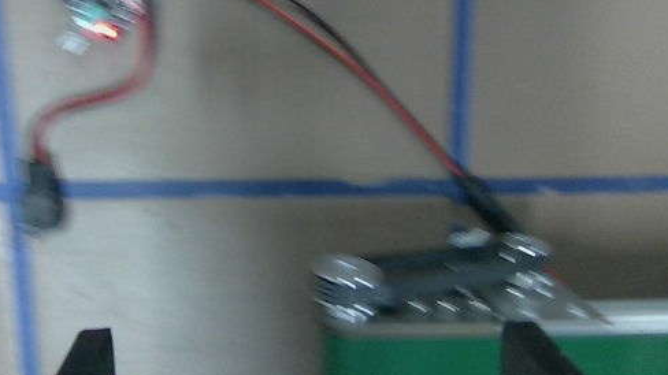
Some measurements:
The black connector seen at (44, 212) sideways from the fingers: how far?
12.0 centimeters to the left.
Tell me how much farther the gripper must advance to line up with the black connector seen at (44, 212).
16.1 centimeters.
